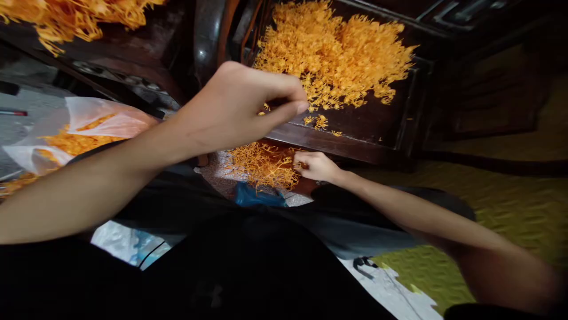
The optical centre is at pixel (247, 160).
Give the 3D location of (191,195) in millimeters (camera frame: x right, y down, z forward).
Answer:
(-116, 96, 286)

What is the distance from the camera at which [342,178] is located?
12.22 inches

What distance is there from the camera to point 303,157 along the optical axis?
32.1 centimetres

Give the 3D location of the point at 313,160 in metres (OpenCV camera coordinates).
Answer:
(0.146, 0.002, 0.313)

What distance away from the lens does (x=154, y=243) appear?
396mm

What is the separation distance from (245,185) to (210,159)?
241 mm

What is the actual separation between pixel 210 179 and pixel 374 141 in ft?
2.18

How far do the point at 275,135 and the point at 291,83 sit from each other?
0.28 metres

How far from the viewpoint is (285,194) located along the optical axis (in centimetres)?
71.5

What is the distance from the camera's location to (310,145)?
15.52 inches

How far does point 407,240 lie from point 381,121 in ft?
1.35

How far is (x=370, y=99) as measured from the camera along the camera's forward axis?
42.5 cm

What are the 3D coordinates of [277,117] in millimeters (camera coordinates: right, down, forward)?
(26, -50, 124)

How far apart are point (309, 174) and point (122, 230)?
51.2 cm

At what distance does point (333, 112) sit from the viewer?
1.333ft

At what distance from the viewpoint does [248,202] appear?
53.0 cm

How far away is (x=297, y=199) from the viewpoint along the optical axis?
73.3cm
